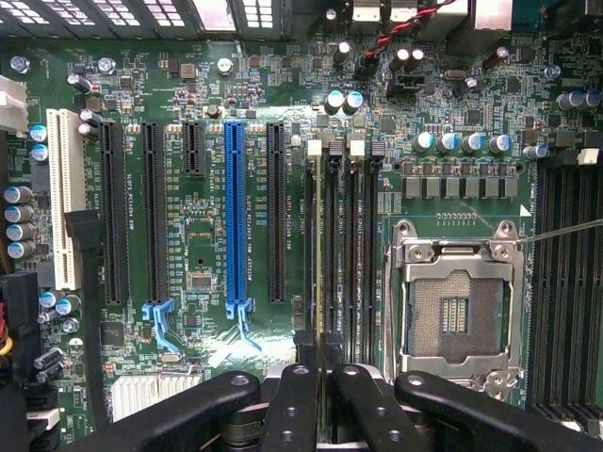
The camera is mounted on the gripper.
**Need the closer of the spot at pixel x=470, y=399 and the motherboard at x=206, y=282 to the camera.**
the spot at pixel x=470, y=399

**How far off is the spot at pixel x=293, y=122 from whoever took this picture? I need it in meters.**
approximately 0.19 m

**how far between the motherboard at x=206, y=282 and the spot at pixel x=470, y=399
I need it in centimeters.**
approximately 14 cm

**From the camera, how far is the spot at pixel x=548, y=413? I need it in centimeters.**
approximately 20 cm

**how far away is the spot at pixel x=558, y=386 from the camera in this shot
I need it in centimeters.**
approximately 20 cm

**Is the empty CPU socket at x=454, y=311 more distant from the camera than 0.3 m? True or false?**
false

